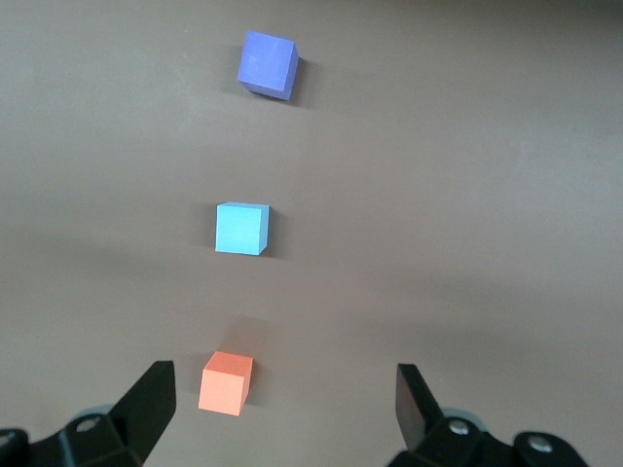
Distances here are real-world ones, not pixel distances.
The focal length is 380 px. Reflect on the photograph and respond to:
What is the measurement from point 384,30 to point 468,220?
283 mm

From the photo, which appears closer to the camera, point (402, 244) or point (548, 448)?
point (548, 448)

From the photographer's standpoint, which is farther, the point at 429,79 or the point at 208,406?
the point at 208,406

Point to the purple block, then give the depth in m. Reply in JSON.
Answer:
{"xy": [266, 63], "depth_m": 0.456}

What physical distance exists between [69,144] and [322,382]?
20.44 inches

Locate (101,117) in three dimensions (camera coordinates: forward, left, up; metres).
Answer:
(0.534, 0.303, 0.169)

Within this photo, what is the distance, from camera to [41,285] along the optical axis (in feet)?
1.909

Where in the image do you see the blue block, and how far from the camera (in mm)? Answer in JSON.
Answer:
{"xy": [242, 228], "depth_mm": 487}

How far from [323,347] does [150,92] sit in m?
0.448

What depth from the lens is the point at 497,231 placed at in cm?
53.2

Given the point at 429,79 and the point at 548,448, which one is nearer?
the point at 548,448

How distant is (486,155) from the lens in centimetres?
51.6

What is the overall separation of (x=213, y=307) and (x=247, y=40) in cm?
37.5

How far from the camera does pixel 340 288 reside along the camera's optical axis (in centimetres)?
55.9

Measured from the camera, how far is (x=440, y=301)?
554 mm

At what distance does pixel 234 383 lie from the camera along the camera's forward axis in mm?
534

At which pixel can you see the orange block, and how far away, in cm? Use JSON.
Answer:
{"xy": [227, 383], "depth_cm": 53.4}

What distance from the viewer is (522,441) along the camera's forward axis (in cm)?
9.6

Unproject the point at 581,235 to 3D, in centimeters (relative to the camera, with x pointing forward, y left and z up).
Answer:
(52.7, -37.8, -0.1)

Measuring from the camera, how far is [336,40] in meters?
0.502
